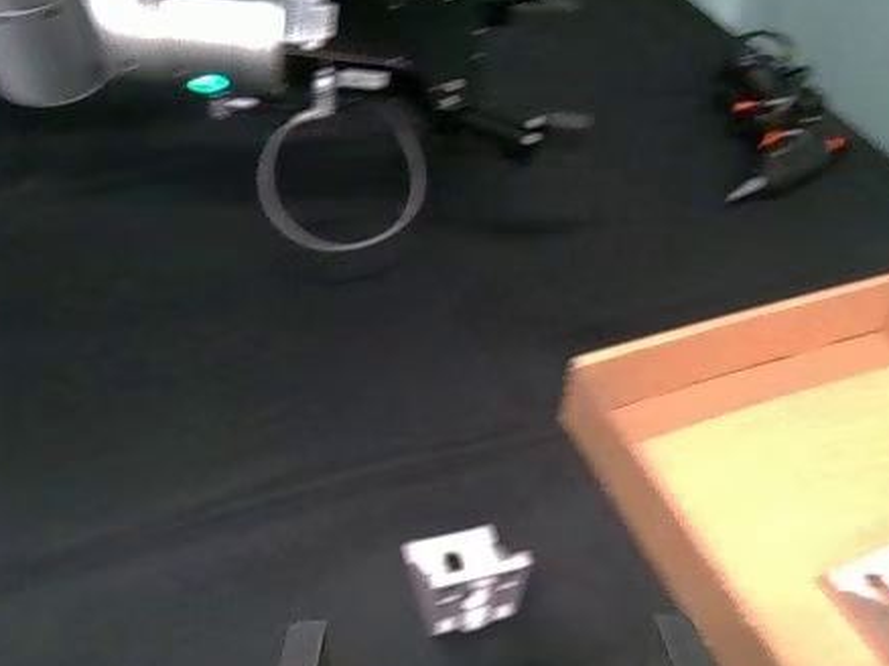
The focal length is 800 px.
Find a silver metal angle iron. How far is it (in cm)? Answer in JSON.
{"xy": [467, 579], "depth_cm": 27.6}
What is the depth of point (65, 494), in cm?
33.8
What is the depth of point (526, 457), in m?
0.365
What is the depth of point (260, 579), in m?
0.316
